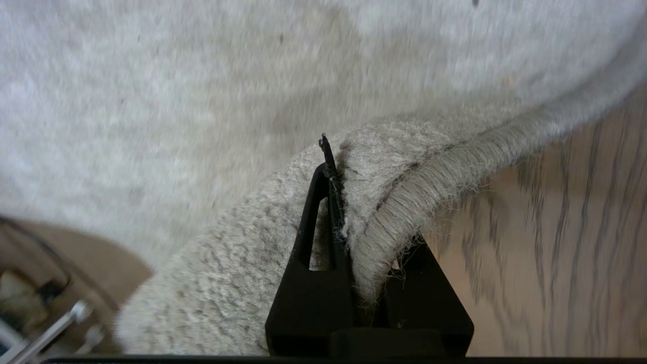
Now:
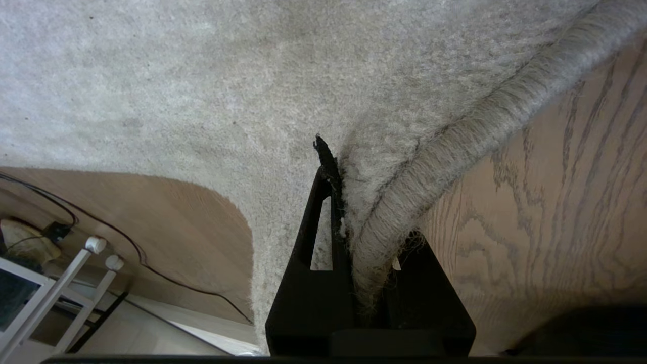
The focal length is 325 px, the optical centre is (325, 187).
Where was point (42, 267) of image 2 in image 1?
[25, 327]
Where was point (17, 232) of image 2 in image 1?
[13, 286]
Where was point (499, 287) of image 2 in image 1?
out of view
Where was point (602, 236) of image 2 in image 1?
out of view
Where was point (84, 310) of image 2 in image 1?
out of view
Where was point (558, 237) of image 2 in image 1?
out of view
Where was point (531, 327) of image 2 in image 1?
out of view
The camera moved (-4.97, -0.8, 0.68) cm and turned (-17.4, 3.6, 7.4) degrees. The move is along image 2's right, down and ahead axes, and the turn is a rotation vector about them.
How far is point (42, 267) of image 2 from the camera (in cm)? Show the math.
Match in image 1: (25, 327)
Lens distortion: too large to triangulate
Estimated depth: about 113.2 cm
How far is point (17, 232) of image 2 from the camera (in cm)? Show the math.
Match in image 1: (13, 286)
Lens distortion: too large to triangulate
Estimated depth: about 109.6 cm
